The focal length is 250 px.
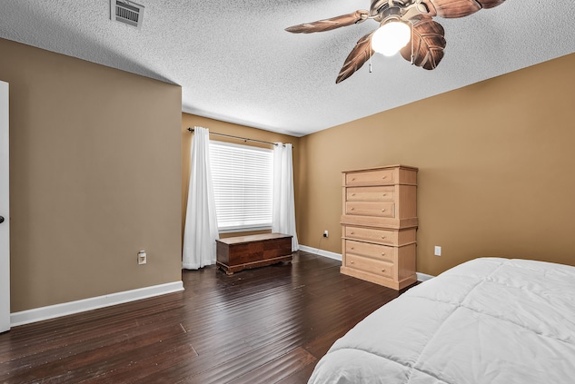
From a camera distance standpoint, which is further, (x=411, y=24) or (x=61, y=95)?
(x=61, y=95)

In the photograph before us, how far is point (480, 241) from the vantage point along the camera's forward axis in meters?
2.94

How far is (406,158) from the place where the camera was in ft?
12.0

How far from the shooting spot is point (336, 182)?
186 inches

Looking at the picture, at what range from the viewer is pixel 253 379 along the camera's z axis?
1593 millimetres

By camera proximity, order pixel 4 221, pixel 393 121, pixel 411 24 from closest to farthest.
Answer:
pixel 411 24 < pixel 4 221 < pixel 393 121

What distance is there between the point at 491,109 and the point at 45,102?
4.57m

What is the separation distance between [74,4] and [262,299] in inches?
117

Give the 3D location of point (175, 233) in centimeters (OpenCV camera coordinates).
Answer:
(-135, 50, 308)

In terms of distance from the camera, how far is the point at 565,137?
2.40 m

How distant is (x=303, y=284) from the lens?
10.8 feet

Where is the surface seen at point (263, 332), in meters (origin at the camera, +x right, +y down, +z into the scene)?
(-0.20, 1.17, 2.13)

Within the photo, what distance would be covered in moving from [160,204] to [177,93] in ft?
4.43

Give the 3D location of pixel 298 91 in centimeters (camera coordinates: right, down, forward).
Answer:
(14, -127, 320)

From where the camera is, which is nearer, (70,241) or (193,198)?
(70,241)

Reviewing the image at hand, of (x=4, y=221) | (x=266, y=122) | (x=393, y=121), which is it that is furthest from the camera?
(x=266, y=122)

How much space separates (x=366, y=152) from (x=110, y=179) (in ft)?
11.6

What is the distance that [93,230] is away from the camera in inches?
102

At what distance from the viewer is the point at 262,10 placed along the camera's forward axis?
1853 mm

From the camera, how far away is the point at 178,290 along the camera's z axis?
3037 mm

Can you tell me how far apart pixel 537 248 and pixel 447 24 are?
2.33 metres

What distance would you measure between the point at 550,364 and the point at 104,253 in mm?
3258

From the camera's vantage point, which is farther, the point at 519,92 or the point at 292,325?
the point at 519,92
